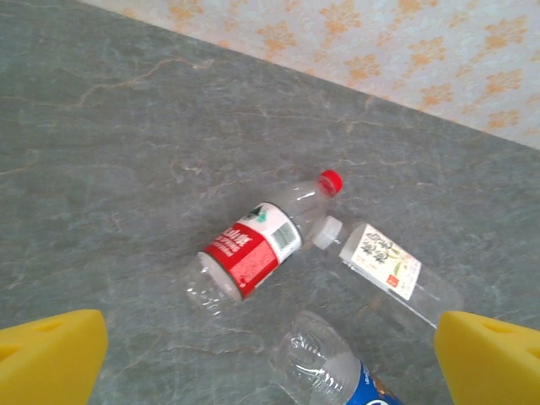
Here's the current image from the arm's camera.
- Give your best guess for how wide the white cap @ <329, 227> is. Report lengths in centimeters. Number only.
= 2.6
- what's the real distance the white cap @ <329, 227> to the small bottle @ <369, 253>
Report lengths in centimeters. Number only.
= 5.4
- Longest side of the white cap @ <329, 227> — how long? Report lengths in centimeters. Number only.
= 3.9
